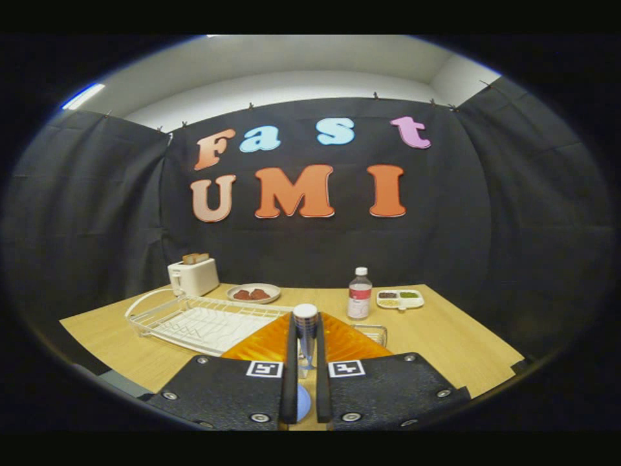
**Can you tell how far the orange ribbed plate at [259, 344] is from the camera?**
I'd say 0.093 meters.

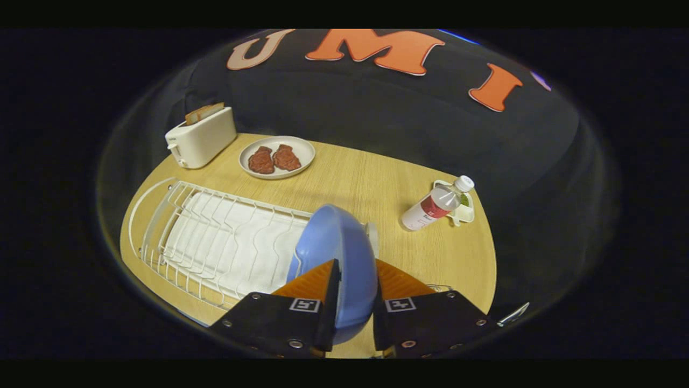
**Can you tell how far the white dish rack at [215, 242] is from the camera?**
I'd say 0.267 meters.

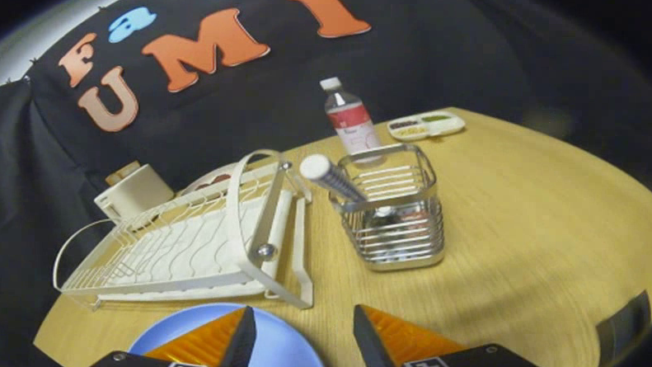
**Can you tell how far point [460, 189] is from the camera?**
I'd say 0.332 meters.

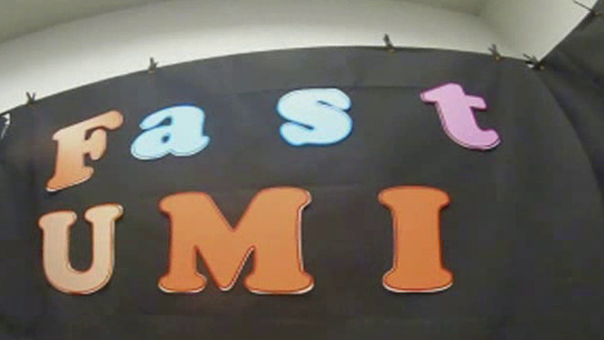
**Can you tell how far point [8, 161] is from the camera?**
I'd say 0.997 meters.

